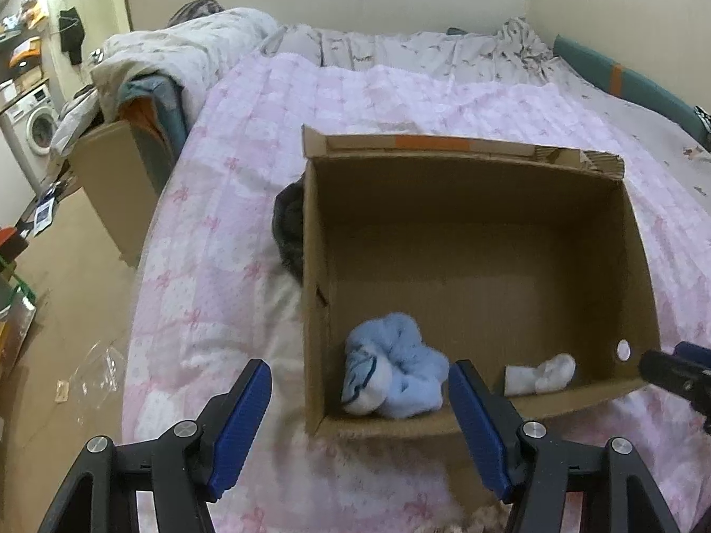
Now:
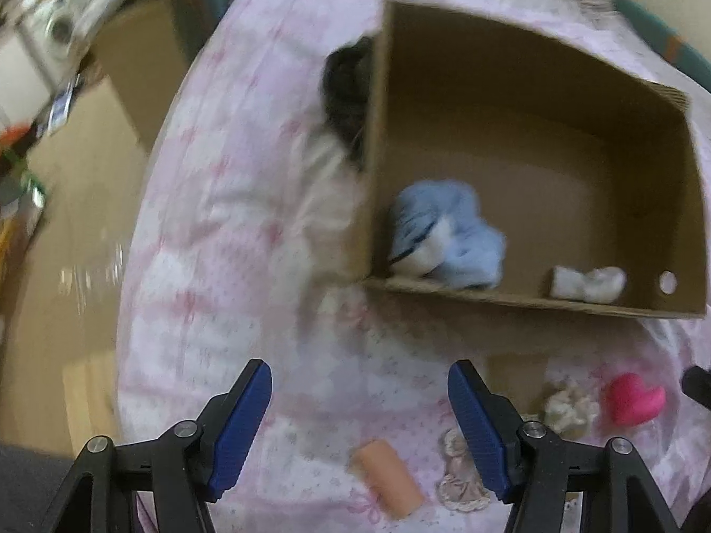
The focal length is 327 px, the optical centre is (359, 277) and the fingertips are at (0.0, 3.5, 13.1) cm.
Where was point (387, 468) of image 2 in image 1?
out of view
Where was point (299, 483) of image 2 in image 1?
out of view
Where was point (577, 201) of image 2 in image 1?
[525, 295]
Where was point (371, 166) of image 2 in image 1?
[310, 325]
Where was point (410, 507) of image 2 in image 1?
out of view
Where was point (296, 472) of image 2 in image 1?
out of view
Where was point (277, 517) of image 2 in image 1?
out of view
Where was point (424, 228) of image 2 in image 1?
[364, 376]
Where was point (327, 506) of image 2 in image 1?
out of view
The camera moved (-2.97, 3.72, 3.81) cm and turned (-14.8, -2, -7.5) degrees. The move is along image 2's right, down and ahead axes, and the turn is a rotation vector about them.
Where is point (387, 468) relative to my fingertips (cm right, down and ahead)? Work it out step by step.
In image 1: out of view, so can't triangulate
Depth ≈ 16.6 cm
Right of the camera ≈ 1.6 cm
Down from the camera ≈ 11.1 cm
From the fingertips = (right, down, depth) − fingertips = (1.6, 11.1, 16.6) − (0.0, 3.5, 13.1) = (1.6, 7.6, 3.5) cm
Is that point where the fingertips would close? no
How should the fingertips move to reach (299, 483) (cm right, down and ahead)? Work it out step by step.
In image 1: out of view, so can't triangulate
Depth ≈ 16.1 cm
Right of the camera ≈ -3.5 cm
Down from the camera ≈ 12.0 cm
From the fingertips = (right, down, depth) − fingertips = (-3.5, 12.0, 16.1) − (0.0, 3.5, 13.1) = (-3.5, 8.5, 3.0) cm
Is that point where the fingertips would close? no
